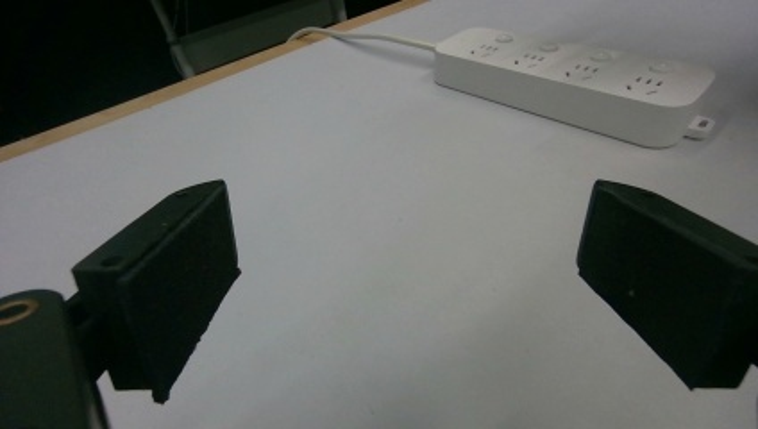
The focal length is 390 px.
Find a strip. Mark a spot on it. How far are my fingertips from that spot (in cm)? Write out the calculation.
Where the fingertips would meet: pixel (413, 221), depth ≈ 11.2 cm
Strip: pixel (578, 81), depth ≈ 27.6 cm
Ahead = object depth − fingertip depth = 27.6 − 11.2 = 16.4 cm
Right of the fingertips ≈ 13.3 cm
Down from the fingertips ≈ -9.8 cm
Distance = √(ahead² + right² + down²) = √(16.4² + 13.3² + (-9.8)²) = 23.3 cm
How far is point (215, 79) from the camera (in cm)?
47.1
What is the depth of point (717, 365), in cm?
6.7
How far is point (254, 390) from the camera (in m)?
0.17
